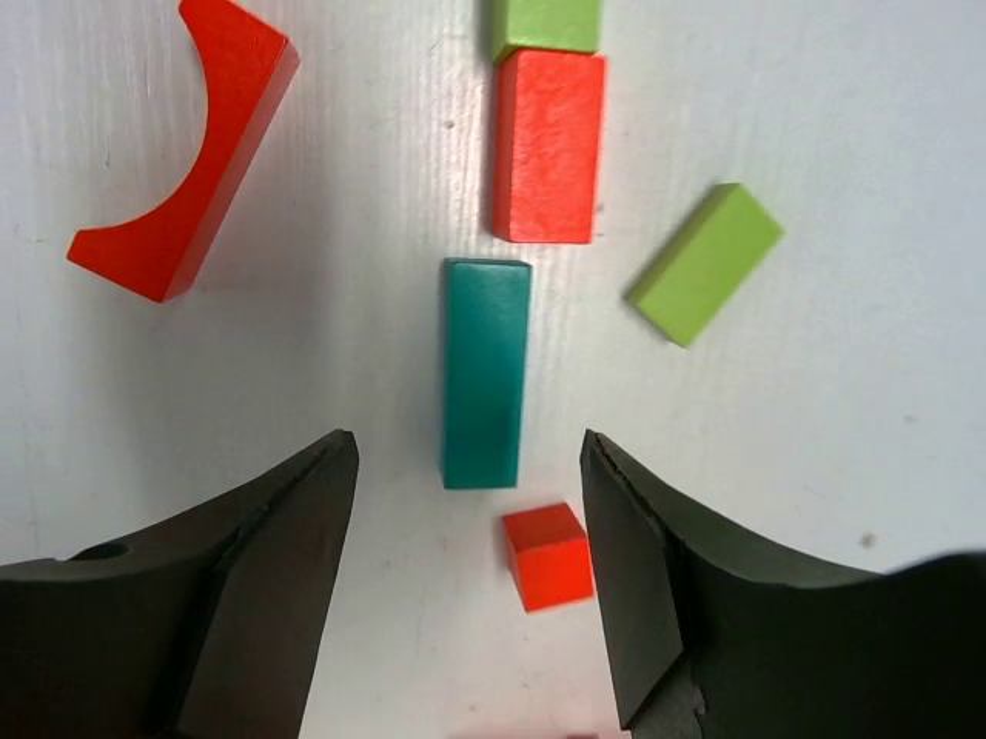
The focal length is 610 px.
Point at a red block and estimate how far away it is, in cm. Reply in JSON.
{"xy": [549, 111], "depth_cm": 16.1}
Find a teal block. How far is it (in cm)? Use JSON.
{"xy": [487, 293], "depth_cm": 18.5}
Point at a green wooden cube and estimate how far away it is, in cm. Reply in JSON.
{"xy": [731, 231], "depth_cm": 19.2}
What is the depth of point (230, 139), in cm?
14.9
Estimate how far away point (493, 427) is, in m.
0.197
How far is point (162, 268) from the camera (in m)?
0.155
